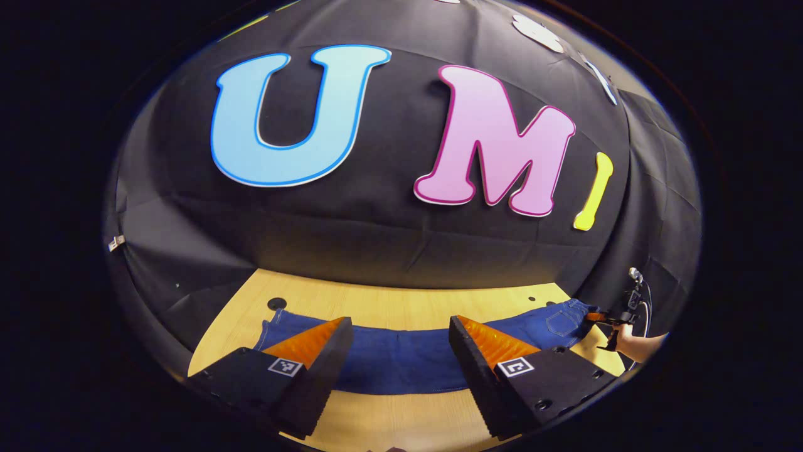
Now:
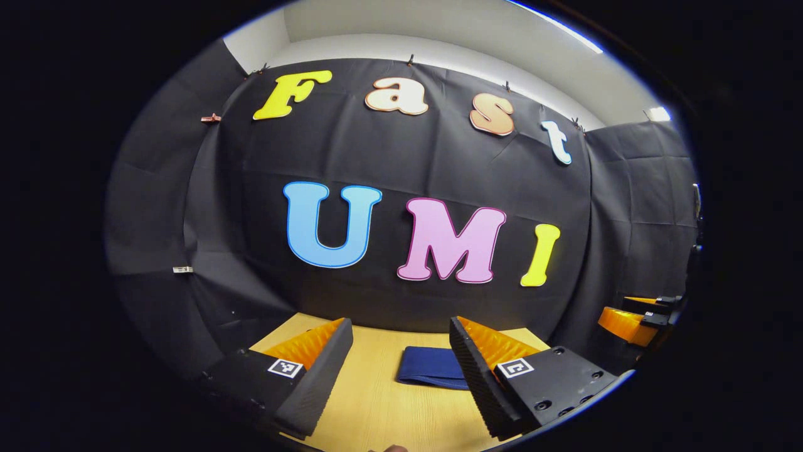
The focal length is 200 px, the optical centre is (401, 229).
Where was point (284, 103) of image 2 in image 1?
out of view
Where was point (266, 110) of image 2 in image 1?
out of view
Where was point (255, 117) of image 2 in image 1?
out of view
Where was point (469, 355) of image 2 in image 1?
on the gripper
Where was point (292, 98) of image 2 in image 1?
out of view
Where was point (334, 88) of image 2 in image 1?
out of view
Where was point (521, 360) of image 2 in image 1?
on the gripper
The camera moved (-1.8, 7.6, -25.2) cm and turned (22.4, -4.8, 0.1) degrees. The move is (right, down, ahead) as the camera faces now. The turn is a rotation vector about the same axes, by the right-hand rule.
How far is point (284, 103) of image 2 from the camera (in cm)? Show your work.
Match in image 1: out of view, so can't triangulate
Depth by eye ≈ 62.1 cm
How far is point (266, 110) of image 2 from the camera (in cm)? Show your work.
Match in image 1: out of view, so can't triangulate
Depth by eye ≈ 61.7 cm
